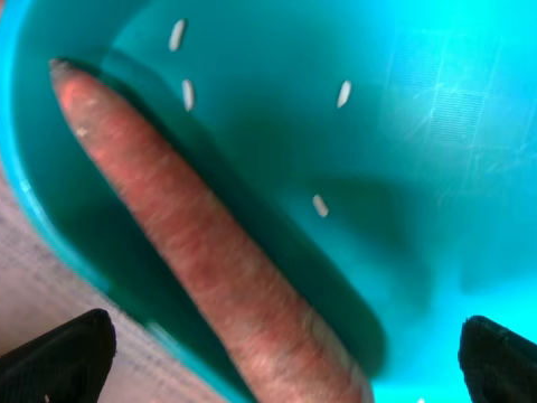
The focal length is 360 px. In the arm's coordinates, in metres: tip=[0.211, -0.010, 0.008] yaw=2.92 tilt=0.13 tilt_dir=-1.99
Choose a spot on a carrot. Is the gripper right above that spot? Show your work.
Carrot: pixel (295, 365)
Spot straight below the gripper: (284, 331)
Offset right in the image ≈ 0.003 m
Offset up in the image ≈ -0.006 m
Image right, in the arm's axes = (cos(yaw), sin(yaw)) = (cos(2.92), sin(2.92)) = (-0.976, 0.220)
Image up, in the arm's axes = (-sin(yaw), cos(yaw)) = (-0.220, -0.976)
Move = offset right × image right + offset up × image up = 0.003 × (-0.976, 0.220) + (-0.006) × (-0.220, -0.976) = (-0.002, 0.007) m
Target = tip + move = (0.211, -0.010) + (-0.002, 0.007) = (0.209, -0.003) m
Length of the move = √((-0.002)² + 0.007²) = 0.007 m
Lined up (within 0.02 m)? 0.007 < 0.02, so yes
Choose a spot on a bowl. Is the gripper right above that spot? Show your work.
Bowl: pixel (472, 163)
Spot straight below the gripper: (284, 331)
Offset right in the image ≈ 0.050 m
Offset up in the image ≈ 0.042 m
Image right, in the arm's axes = (cos(yaw), sin(yaw)) = (cos(2.92), sin(2.92)) = (-0.976, 0.220)
Image up, in the arm's axes = (-sin(yaw), cos(yaw)) = (-0.220, -0.976)
Move = offset right × image right + offset up × image up = 0.050 × (-0.976, 0.220) + 0.042 × (-0.220, -0.976) = (-0.058, -0.030) m
Target = tip + move = (0.211, -0.010) + (-0.058, -0.030) = (0.153, -0.040) m
Length of the move = √((-0.058)² + (-0.030)²) = 0.065 m
Lined up (within 0.02 m)? 0.065 ≥ 0.02, so no
